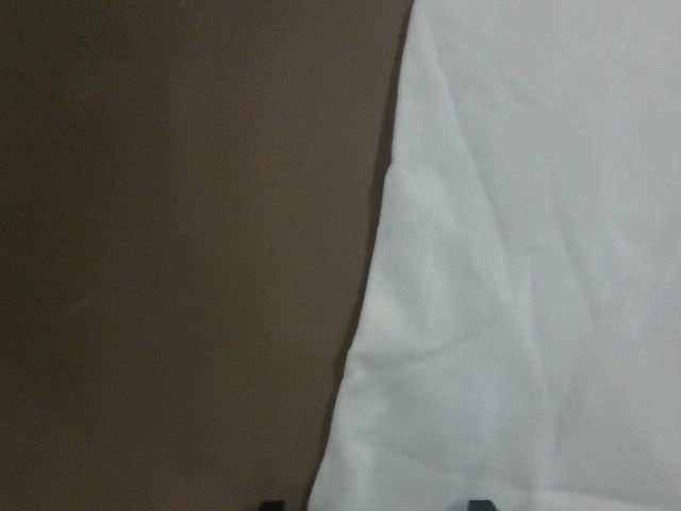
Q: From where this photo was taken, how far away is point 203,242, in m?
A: 0.147 m.
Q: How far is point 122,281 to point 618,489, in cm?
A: 16.5 cm.
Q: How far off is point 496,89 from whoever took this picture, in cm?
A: 15.3 cm.
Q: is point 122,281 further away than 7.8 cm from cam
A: Yes.
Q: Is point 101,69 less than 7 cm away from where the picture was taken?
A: No.
